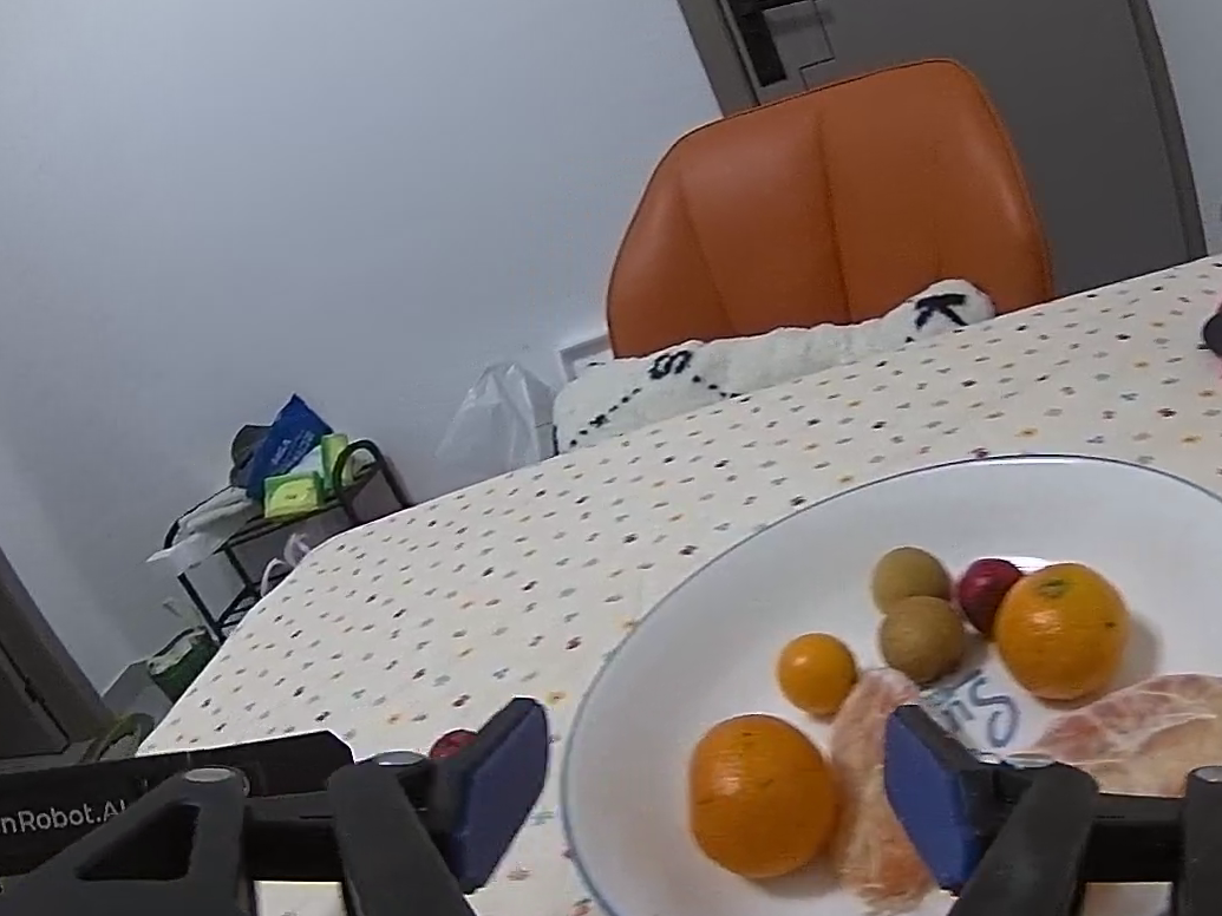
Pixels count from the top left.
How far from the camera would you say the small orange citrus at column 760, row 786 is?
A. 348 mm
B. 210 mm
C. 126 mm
B

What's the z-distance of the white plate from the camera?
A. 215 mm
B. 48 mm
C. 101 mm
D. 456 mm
A

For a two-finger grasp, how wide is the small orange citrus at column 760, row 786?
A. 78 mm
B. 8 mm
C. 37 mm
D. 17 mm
C

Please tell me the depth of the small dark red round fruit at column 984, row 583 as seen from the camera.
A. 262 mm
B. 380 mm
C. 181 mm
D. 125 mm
A

